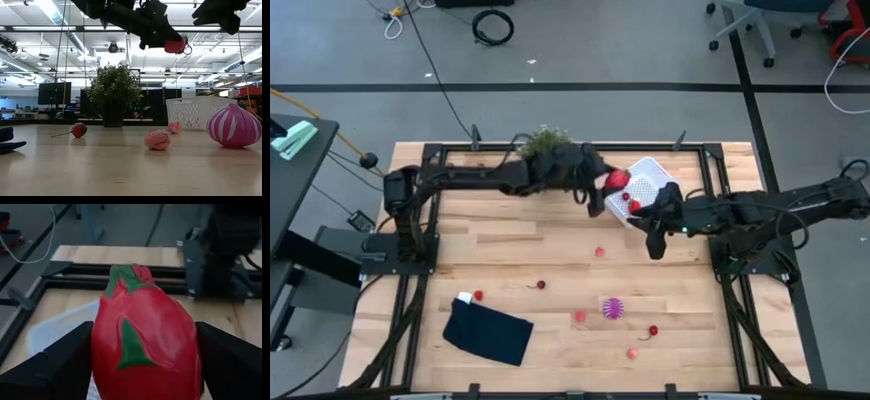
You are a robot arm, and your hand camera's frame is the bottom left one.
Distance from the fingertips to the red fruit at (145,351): 28 mm.
